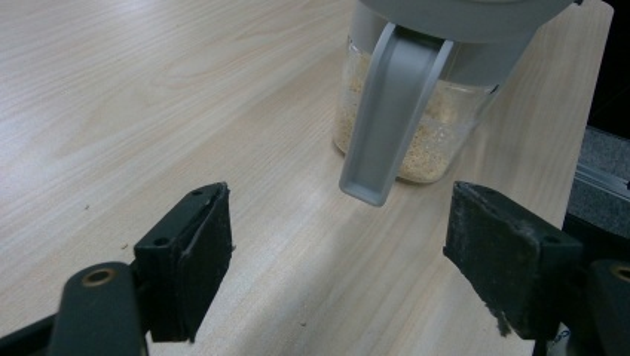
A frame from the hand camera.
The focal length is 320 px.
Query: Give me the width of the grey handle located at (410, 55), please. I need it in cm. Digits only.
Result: 2.1
